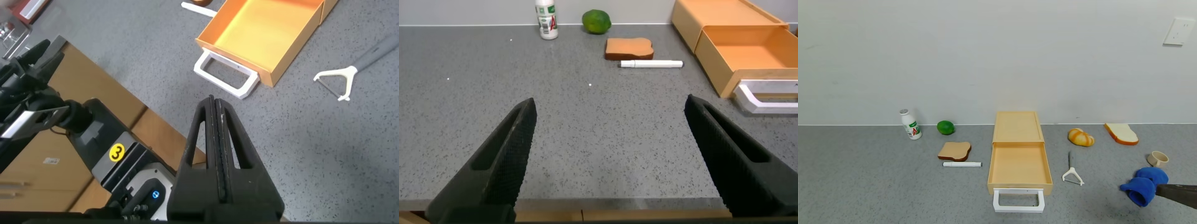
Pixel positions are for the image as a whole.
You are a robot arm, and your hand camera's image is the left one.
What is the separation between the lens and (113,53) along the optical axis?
673mm

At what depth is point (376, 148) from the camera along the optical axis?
0.31m

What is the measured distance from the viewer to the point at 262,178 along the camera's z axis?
0.08 metres

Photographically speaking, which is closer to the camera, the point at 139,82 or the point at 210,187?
the point at 210,187

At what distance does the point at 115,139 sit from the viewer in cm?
55.5

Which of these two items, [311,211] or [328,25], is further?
[328,25]

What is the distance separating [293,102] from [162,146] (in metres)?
1.14

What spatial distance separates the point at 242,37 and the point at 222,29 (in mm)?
53

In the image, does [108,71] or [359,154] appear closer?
[359,154]

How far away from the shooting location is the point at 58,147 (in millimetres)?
1251

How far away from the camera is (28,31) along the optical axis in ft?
3.48

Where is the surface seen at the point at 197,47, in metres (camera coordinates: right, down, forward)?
(0.000, -0.177, 0.532)

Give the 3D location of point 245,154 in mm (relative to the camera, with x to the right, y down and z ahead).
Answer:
(21, 18, 88)

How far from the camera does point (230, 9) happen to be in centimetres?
48.6

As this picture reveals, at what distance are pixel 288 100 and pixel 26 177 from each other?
4.802ft

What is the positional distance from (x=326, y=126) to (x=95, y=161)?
1.807 ft

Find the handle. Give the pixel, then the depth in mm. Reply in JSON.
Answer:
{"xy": [225, 73], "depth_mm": 469}

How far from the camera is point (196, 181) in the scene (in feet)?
0.25
